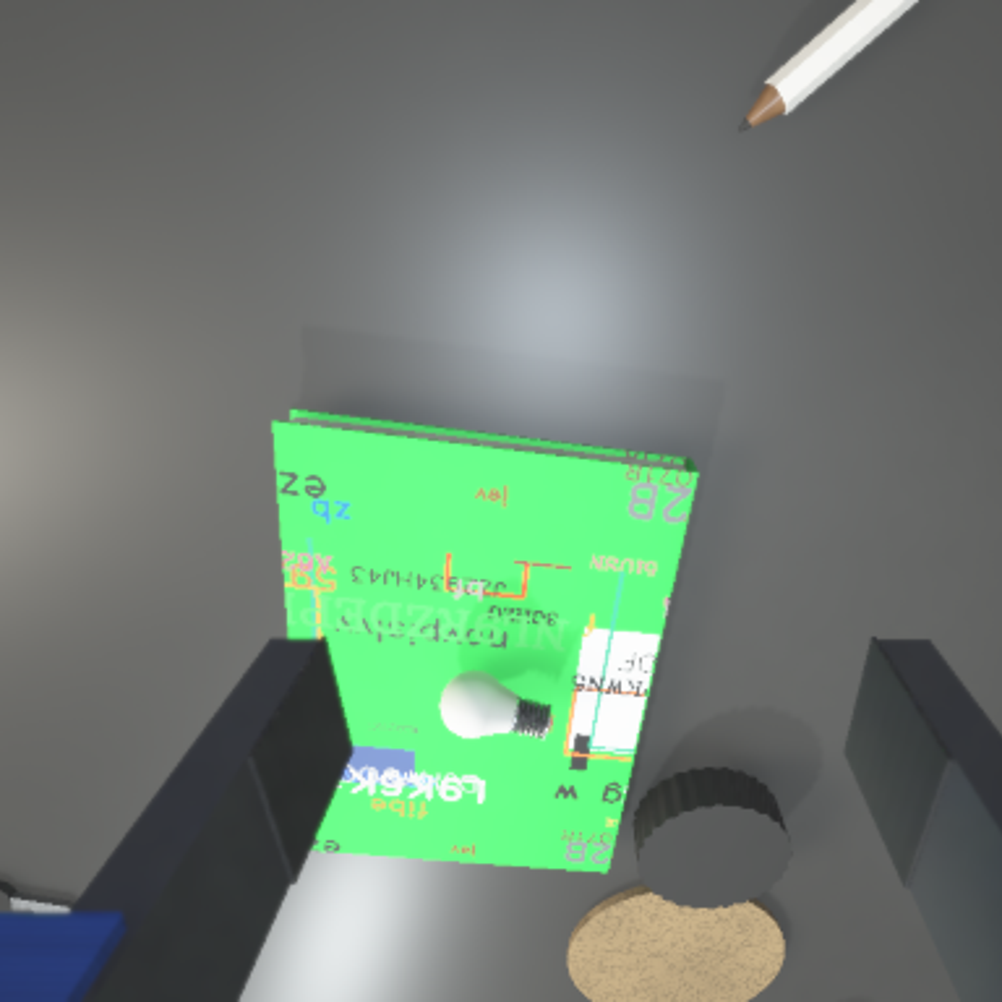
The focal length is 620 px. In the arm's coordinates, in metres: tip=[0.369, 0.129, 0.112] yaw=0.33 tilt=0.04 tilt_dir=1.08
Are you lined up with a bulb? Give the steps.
Bulb: pixel (491, 708)
Spot straight below the gripper: (586, 464)
Offset right in the picture ~ -0.032 m
Offset up in the picture ~ -0.074 m
Picture right, in the arm's axes = (cos(yaw), sin(yaw)) = (cos(0.33), sin(0.33)) = (0.946, 0.324)
Picture up, in the arm's axes = (-sin(yaw), cos(yaw)) = (-0.324, 0.946)
Move = offset right * picture right + offset up * picture up = -0.032 * (0.946, 0.324) + (-0.074) * (-0.324, 0.946) = (-0.006, -0.080) m
Goal = tip + move = (0.369, 0.129) + (-0.006, -0.080) = (0.363, 0.049) m
Distance to move = sqrt((-0.006)**2 + (-0.080)**2) = 0.080 m
Lined up (within 0.02 m)? 0.080 >= 0.02, so no
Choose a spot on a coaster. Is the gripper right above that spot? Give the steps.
Coaster: pixel (674, 951)
Spot straight below the gripper: (586, 464)
Offset right in the picture ~ 0.037 m
Offset up in the picture ~ -0.246 m
Picture right, in the arm's axes = (cos(yaw), sin(yaw)) = (cos(0.33), sin(0.33)) = (0.946, 0.324)
Picture up, in the arm's axes = (-sin(yaw), cos(yaw)) = (-0.324, 0.946)
Move = offset right * picture right + offset up * picture up = 0.037 * (0.946, 0.324) + (-0.246) * (-0.324, 0.946) = (0.115, -0.221) m
Goal = tip + move = (0.369, 0.129) + (0.115, -0.221) = (0.484, -0.092) m
Distance to move = sqrt(0.115**2 + (-0.221)**2) = 0.249 m
Lined up (within 0.02 m)? 0.249 >= 0.02, so no
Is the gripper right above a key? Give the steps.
Key: pixel (6, 898)
Spot straight below the gripper: (586, 464)
Offset right in the picture ~ -0.251 m
Offset up in the picture ~ -0.197 m
Picture right, in the arm's axes = (cos(yaw), sin(yaw)) = (cos(0.33), sin(0.33)) = (0.946, 0.324)
Picture up, in the arm's axes = (-sin(yaw), cos(yaw)) = (-0.324, 0.946)
Move = offset right * picture right + offset up * picture up = -0.251 * (0.946, 0.324) + (-0.197) * (-0.324, 0.946) = (-0.174, -0.268) m
Goal = tip + move = (0.369, 0.129) + (-0.174, -0.268) = (0.195, -0.139) m
Distance to move = sqrt((-0.174)**2 + (-0.268)**2) = 0.320 m
Lined up (within 0.02 m)? 0.320 >= 0.02, so no
